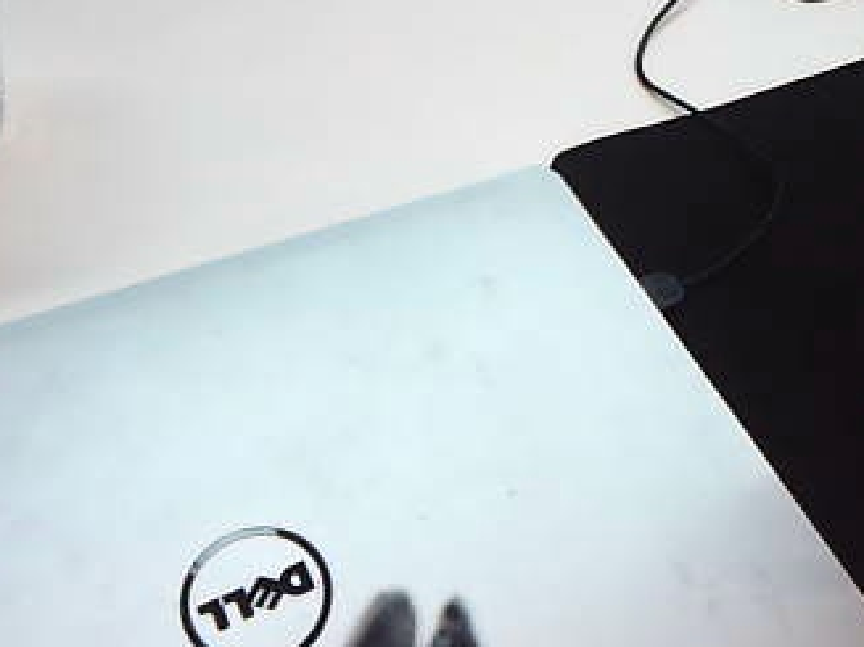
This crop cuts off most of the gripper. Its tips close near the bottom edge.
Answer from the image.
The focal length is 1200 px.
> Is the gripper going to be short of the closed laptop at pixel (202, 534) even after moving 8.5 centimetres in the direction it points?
Yes.
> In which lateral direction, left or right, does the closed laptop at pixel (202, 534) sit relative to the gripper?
Left.
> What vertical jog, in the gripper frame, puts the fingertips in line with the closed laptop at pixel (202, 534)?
Down 17.9 centimetres.
